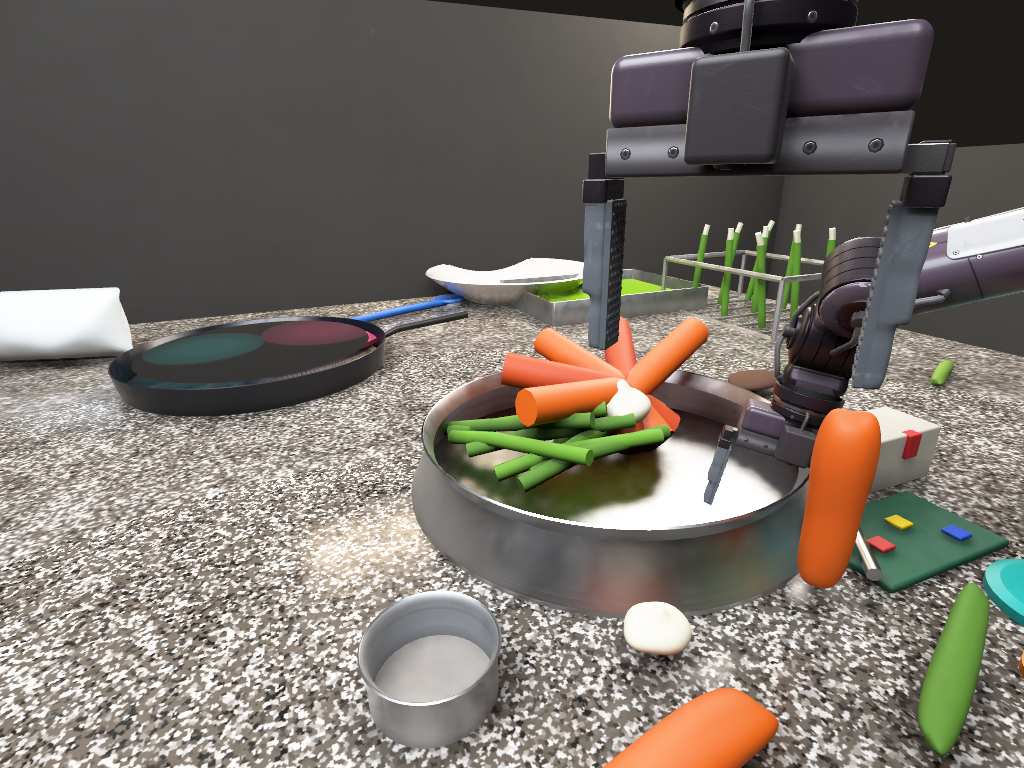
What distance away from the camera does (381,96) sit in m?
1.898

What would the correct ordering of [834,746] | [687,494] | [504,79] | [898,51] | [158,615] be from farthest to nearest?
[504,79], [687,494], [158,615], [834,746], [898,51]

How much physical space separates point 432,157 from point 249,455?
151.2 cm

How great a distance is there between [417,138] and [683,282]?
1.101 metres

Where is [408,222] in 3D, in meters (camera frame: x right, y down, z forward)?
(-0.397, -0.620, 2.068)

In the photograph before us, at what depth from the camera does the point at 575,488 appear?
74.0 centimetres

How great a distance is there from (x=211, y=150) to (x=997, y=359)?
2.287 metres

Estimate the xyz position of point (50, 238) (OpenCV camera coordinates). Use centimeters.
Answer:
(-143.9, -45.4, 167.9)

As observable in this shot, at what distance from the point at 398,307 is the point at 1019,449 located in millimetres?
1525

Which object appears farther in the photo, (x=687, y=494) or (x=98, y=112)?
(x=98, y=112)

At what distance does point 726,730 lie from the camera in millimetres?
365

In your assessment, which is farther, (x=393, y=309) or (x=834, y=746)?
(x=393, y=309)

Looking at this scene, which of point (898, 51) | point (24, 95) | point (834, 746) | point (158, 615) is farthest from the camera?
point (24, 95)

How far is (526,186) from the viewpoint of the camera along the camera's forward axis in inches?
86.49

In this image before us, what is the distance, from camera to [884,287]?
212 millimetres

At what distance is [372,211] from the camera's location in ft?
6.583

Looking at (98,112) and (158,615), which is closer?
(158,615)

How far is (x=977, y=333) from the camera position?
79.05 inches

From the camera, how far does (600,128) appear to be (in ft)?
7.338

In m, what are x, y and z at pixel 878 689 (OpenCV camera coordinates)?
(0.308, 0.257, 0.453)

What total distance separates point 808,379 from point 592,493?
0.300m

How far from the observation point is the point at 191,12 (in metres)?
1.635

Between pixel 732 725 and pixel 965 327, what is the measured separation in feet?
7.664
